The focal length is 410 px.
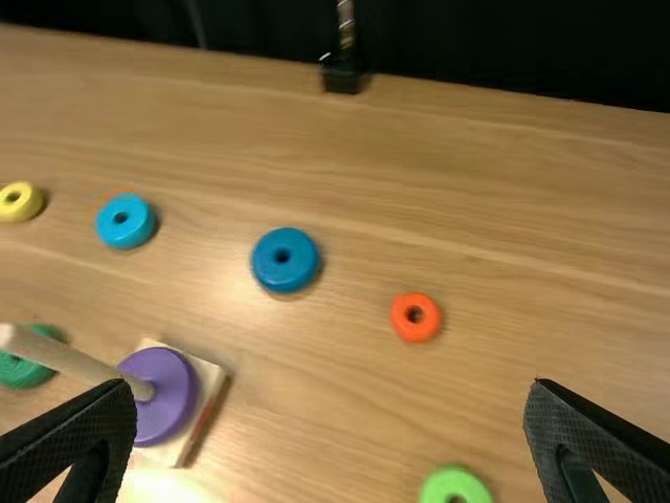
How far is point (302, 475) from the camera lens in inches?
12.60

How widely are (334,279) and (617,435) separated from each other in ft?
1.100

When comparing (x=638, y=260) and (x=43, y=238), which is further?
(x=43, y=238)

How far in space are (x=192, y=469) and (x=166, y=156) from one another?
34.9 cm

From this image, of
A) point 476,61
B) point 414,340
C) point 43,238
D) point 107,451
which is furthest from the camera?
point 476,61

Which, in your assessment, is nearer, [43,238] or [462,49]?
[43,238]

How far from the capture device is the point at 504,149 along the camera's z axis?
452mm

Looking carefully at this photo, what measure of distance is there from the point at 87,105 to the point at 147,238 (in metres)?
0.258

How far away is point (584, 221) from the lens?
402 mm

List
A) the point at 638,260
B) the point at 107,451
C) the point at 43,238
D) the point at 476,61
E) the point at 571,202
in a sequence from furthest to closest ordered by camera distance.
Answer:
the point at 476,61, the point at 43,238, the point at 571,202, the point at 638,260, the point at 107,451

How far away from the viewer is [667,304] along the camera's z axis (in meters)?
0.357

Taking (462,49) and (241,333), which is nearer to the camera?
(241,333)

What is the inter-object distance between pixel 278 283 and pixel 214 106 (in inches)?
11.17

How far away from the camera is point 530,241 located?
0.397 meters

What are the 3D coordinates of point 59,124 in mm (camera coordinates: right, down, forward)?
(-363, -174, 542)

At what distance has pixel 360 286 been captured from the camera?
392mm

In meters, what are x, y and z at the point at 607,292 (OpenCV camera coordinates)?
(0.254, 0.036, 0.366)

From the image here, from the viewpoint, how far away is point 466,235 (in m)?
0.407

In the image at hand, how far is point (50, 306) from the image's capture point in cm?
41.3

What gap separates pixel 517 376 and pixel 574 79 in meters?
0.413

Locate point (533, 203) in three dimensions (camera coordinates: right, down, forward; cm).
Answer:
(21.1, -5.1, 41.7)

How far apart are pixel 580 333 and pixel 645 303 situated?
6.8 centimetres

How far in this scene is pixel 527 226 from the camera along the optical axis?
405 mm
